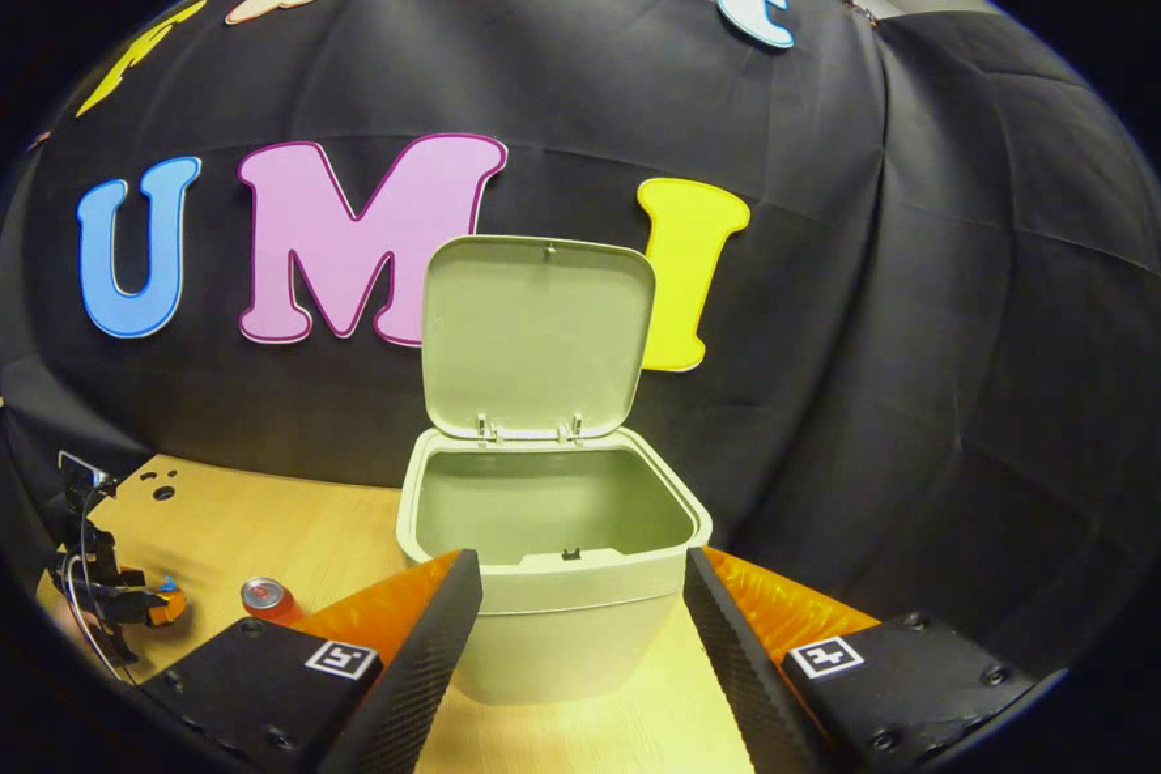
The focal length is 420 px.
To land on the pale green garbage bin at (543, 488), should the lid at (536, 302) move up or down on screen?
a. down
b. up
a
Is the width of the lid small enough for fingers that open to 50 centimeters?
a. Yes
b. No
a
